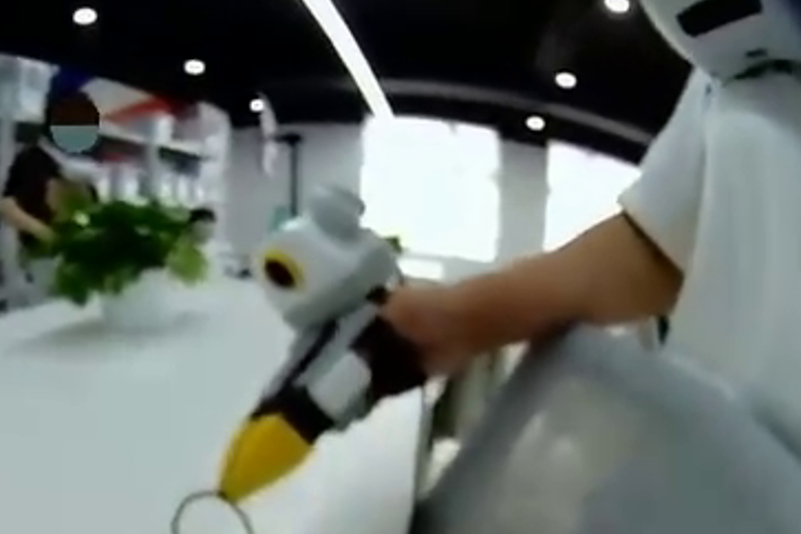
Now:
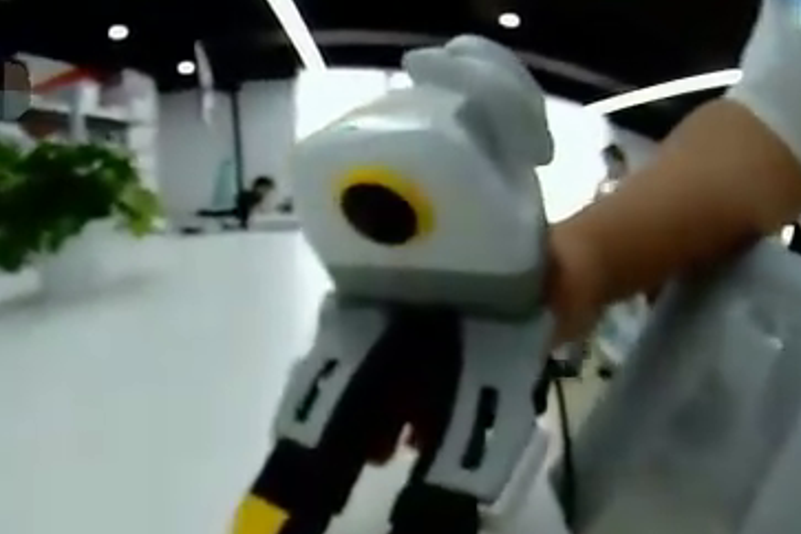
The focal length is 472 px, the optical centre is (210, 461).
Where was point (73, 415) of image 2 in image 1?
[111, 425]
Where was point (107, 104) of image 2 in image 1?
[180, 137]
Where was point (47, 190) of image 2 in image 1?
[112, 245]
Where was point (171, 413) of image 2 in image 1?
[173, 430]
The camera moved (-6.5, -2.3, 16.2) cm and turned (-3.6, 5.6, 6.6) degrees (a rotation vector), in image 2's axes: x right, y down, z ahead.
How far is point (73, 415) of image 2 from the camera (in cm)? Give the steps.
Same point in image 1: (111, 425)
Lens distortion: small
With the camera's turn undone = (111, 425) rotated by (3.6, -5.6, -6.6) degrees = (56, 408)
Parallax in x = 56 − 73 = -17 px
Pixels from centre = 56 − 210 = -154 px
Depth = (focal length × move right − pixels from centre × move ahead) ÷ parallax = (472 × (-6.5) − (-154) × 16.2) ÷ (-17) = (-3068 − (-2494.8)) ÷ (-17) = -573.2 ÷ (-17) = 33.7 cm
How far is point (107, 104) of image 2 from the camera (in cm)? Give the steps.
Same point in image 1: (180, 137)
Lens distortion: too large to triangulate
Depth ≈ 319.3 cm
